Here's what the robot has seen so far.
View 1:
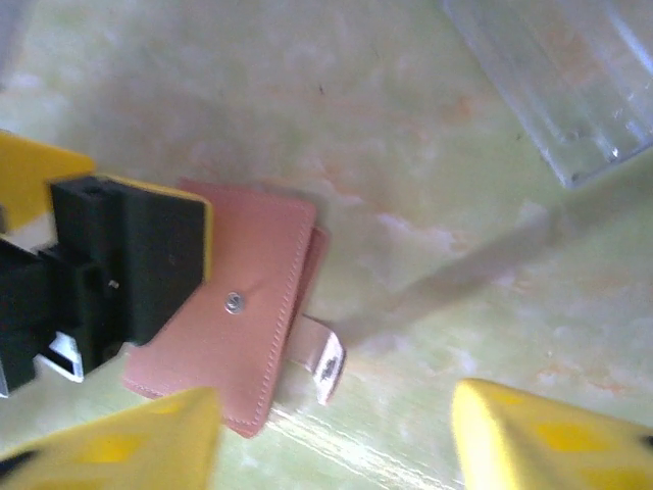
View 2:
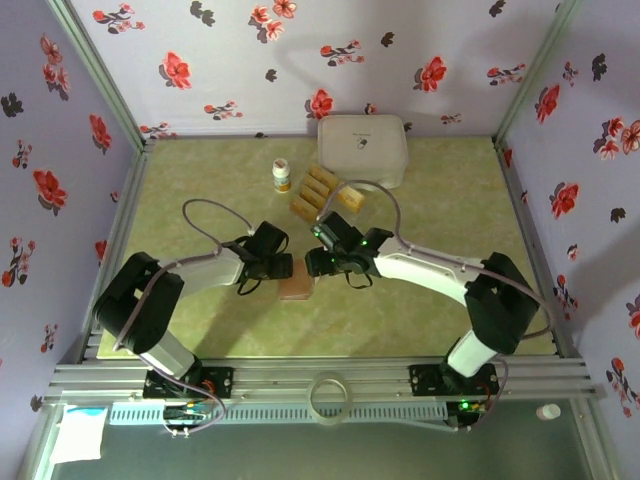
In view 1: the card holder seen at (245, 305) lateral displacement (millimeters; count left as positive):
42
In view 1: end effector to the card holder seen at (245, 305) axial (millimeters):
93
